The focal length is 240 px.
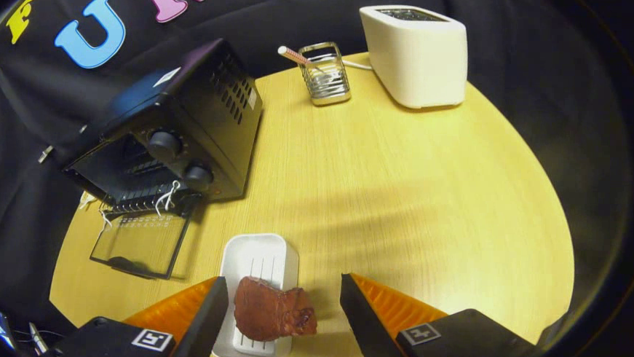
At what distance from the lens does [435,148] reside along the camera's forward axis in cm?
30.0

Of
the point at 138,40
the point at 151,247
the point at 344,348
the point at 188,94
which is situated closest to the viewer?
the point at 344,348

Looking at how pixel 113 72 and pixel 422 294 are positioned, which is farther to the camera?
pixel 113 72

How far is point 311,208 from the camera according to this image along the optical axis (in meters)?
0.297

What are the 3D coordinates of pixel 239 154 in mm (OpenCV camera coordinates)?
(-108, -39, 319)

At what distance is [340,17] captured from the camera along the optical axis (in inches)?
21.80

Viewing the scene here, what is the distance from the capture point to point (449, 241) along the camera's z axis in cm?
22.1

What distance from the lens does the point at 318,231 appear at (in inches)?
10.79

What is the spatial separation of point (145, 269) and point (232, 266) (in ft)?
0.649

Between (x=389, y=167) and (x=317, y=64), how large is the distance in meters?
0.242

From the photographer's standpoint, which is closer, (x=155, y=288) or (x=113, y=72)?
(x=155, y=288)

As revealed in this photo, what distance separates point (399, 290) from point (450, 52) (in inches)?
13.16

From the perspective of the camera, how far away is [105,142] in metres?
0.205

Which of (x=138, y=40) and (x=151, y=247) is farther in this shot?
(x=138, y=40)

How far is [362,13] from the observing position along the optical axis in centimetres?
32.5

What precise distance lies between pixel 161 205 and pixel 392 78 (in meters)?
0.426

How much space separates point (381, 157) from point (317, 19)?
1.832 feet

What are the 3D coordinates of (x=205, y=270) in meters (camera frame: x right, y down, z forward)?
(-0.143, 0.141, 0.269)

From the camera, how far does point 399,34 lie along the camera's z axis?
238 millimetres

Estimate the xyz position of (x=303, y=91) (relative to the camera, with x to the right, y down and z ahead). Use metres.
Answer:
(-0.024, -0.212, 0.477)

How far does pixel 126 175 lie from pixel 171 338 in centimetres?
49.5

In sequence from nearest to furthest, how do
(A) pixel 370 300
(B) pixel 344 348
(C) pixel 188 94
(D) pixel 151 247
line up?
1. (A) pixel 370 300
2. (B) pixel 344 348
3. (C) pixel 188 94
4. (D) pixel 151 247

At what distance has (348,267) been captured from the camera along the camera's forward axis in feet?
0.778
